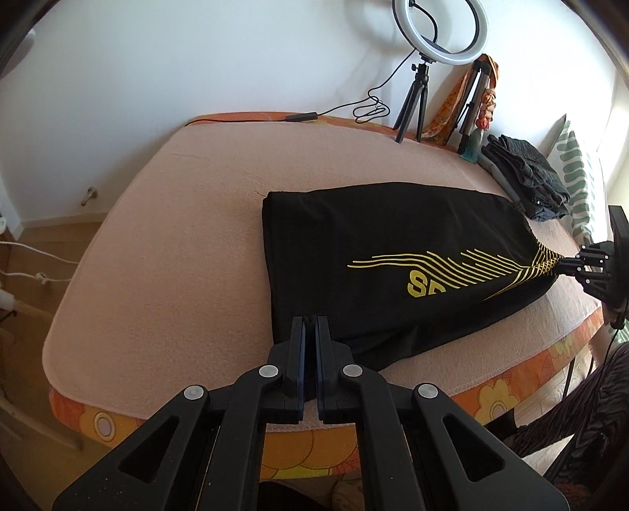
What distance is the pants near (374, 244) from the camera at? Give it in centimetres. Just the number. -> 19.8
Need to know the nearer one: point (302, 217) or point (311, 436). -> point (311, 436)
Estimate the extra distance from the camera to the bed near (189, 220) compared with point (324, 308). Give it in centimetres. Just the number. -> 5.4
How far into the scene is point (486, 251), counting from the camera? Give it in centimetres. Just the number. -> 21.0
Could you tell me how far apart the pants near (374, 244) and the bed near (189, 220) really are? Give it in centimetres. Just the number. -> 17.7
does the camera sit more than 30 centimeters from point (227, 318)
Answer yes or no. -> no
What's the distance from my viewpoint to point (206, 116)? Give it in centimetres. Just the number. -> 44.9
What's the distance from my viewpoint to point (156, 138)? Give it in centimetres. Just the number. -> 47.9
